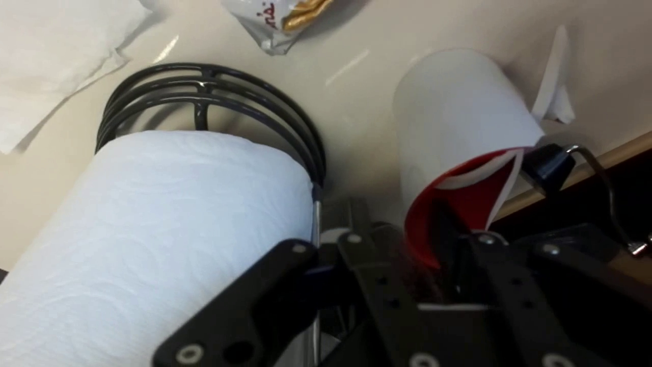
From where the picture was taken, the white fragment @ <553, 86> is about 7.0 inches away.
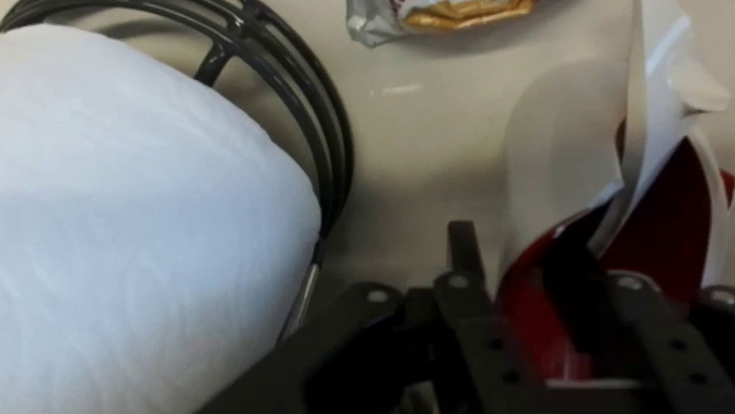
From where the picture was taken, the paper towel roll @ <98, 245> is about 5.4 inches away.
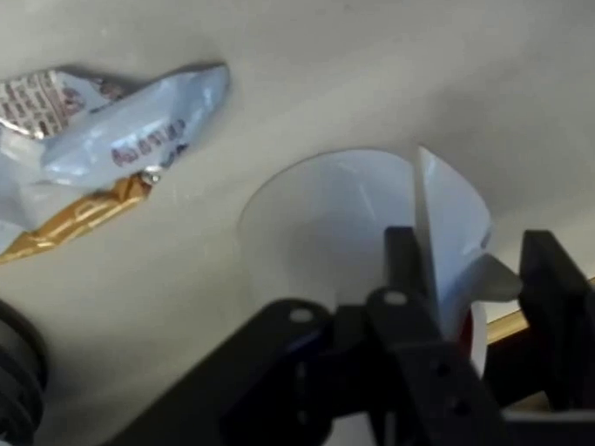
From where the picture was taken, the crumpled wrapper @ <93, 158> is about 5.5 inches away.
